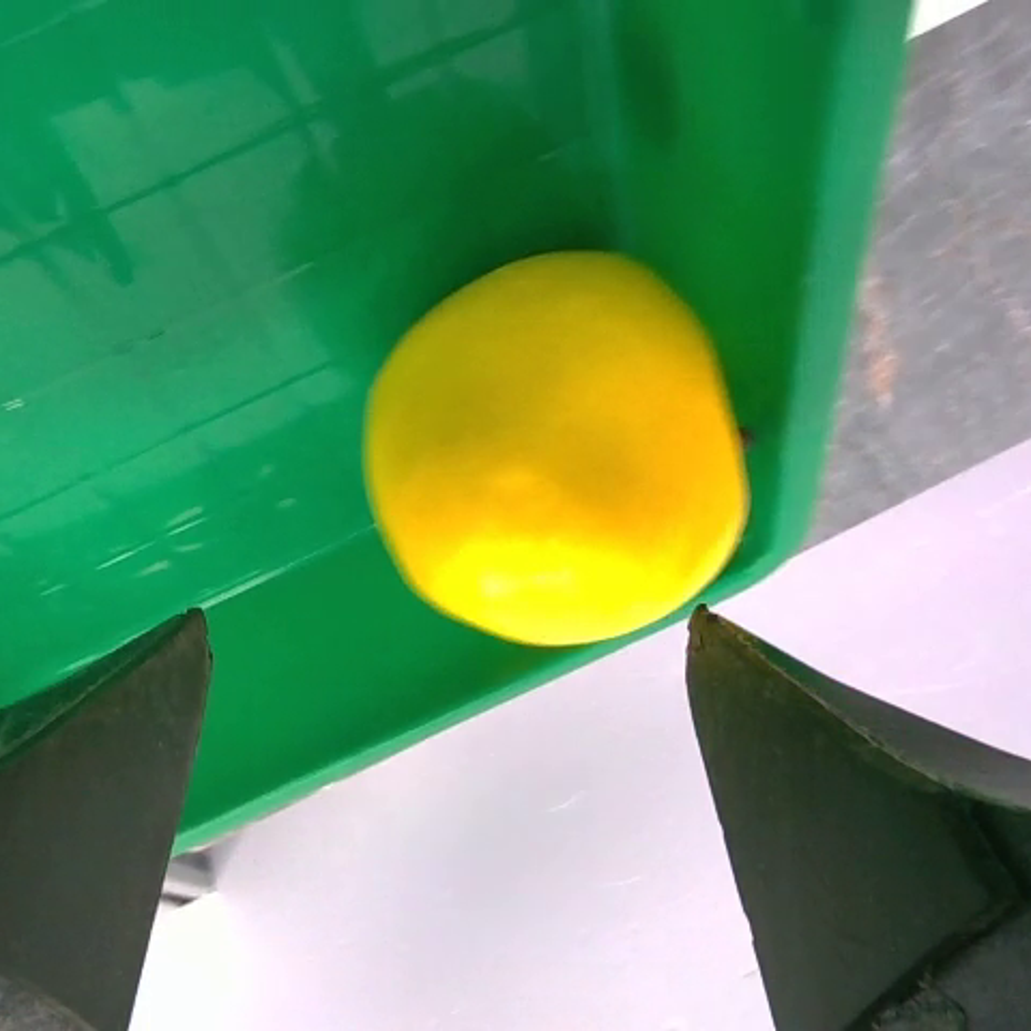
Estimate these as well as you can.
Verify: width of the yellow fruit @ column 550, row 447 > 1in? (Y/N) Y.
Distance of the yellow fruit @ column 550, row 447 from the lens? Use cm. 14.8cm.
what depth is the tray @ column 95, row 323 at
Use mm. 160mm.
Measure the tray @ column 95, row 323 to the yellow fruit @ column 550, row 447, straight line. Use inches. 3.5in.
